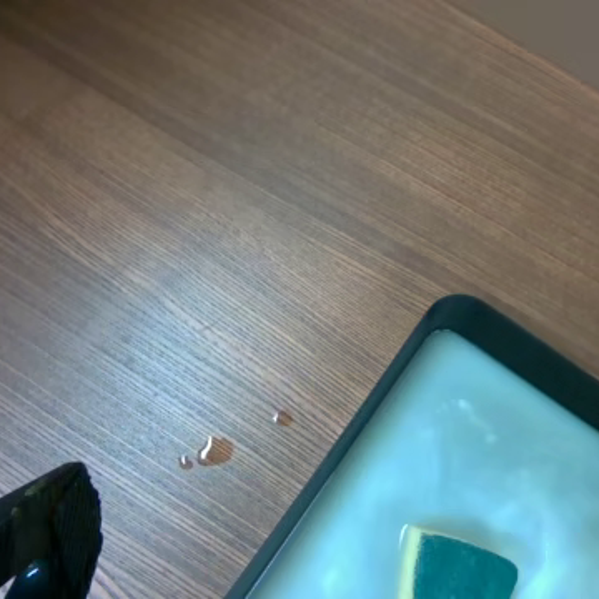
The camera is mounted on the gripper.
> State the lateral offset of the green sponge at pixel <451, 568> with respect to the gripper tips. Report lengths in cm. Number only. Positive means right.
4.2
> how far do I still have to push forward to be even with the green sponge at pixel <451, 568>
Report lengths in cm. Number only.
11.2
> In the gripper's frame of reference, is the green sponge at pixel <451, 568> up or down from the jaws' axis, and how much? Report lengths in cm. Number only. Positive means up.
-16.6
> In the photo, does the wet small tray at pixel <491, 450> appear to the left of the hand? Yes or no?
No.
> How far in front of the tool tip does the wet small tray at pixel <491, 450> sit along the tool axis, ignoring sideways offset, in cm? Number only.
18.2
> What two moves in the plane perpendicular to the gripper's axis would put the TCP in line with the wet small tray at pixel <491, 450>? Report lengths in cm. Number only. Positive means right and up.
7.4, -15.1
